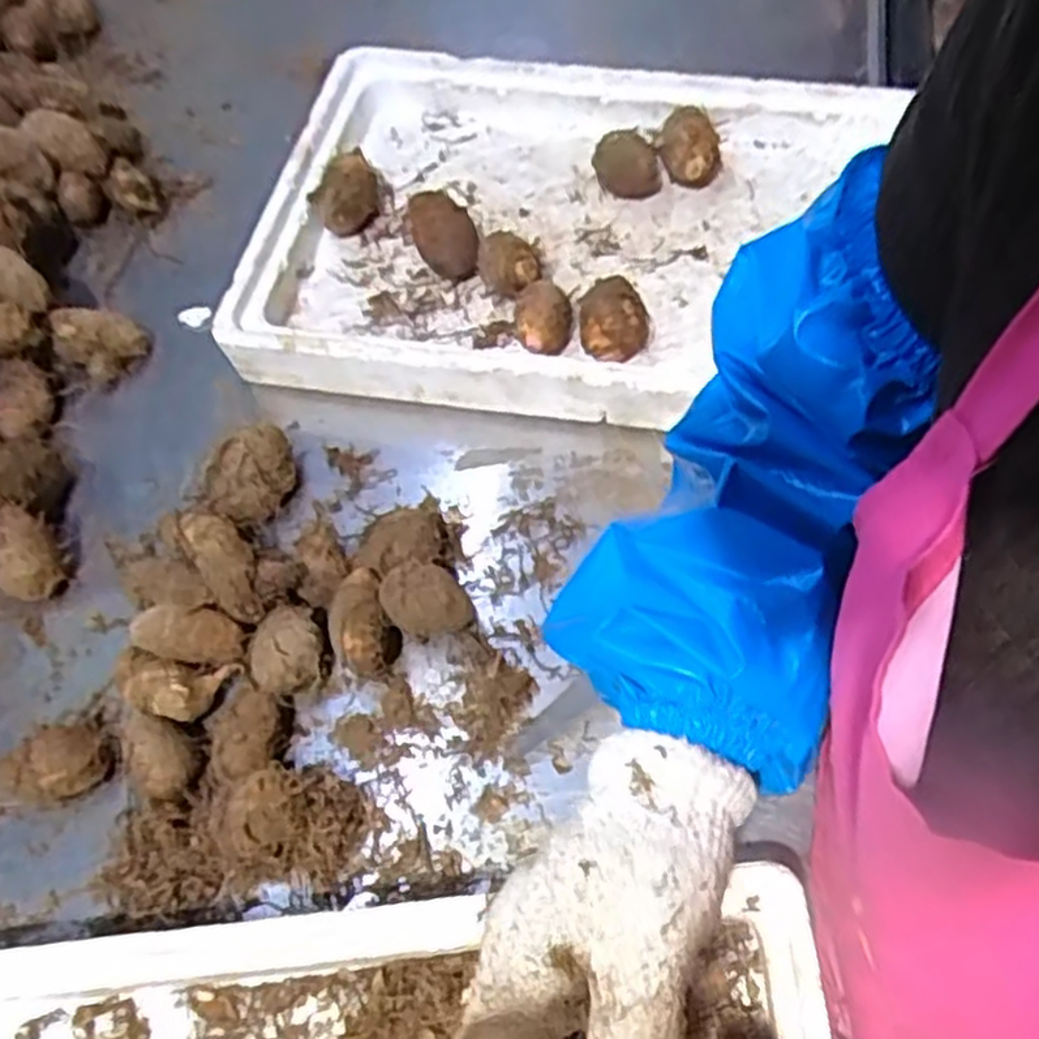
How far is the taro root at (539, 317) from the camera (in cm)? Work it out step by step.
Edge pixels: (544, 279), (544, 355)
Real size ≈ 5.1 cm
Apparent size = 355 - 279 = 76 px
Focal length ≈ 900 px
Depth = focal length · real size / apparent size = 900 · 5.1 / 76 = 60.4 cm
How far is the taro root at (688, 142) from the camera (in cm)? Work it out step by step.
Edge pixels: (688, 105), (688, 188)
Real size ≈ 6.3 cm
Apparent size = 188 - 105 = 83 px
Depth = focal length · real size / apparent size = 900 · 6.3 / 83 = 68.3 cm
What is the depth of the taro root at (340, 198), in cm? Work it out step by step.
Edge pixels: (327, 163), (372, 222)
Real size ≈ 5.4 cm
Apparent size = √((372 - 327)² + (222 - 163)²) = 74 px
Depth = focal length · real size / apparent size = 900 · 5.4 / 74 = 65.7 cm
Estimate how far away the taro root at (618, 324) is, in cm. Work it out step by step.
Edge pixels: (615, 275), (615, 362)
Real size ≈ 5.8 cm
Apparent size = 362 - 275 = 87 px
Depth = focal length · real size / apparent size = 900 · 5.8 / 87 = 60.0 cm
